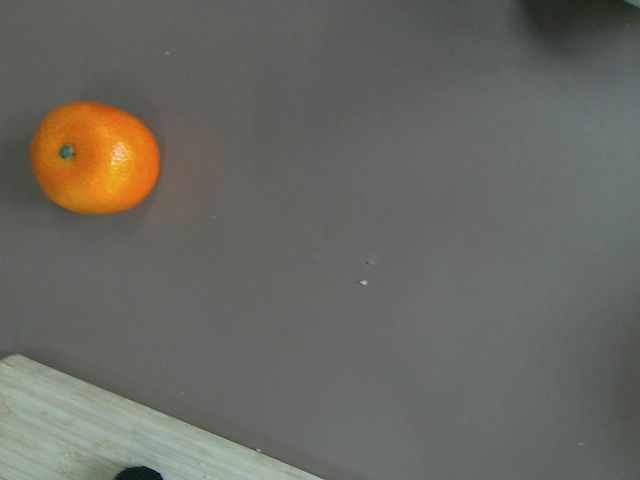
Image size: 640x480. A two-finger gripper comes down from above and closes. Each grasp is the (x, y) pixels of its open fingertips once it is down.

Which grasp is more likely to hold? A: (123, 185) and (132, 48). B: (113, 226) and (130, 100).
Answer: B

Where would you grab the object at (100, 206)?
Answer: [[91, 227], [115, 93]]

